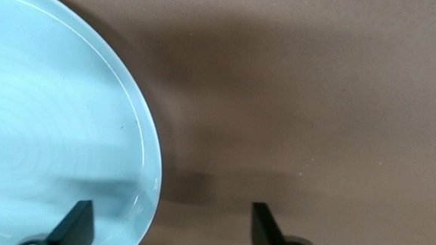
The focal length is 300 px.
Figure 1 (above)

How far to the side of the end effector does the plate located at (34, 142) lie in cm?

left: 7.8 cm

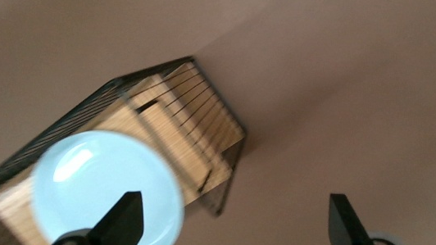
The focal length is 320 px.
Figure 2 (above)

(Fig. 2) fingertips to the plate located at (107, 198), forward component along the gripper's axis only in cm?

21.3 cm

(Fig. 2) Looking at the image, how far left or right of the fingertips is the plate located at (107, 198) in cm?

left: 17.4 cm

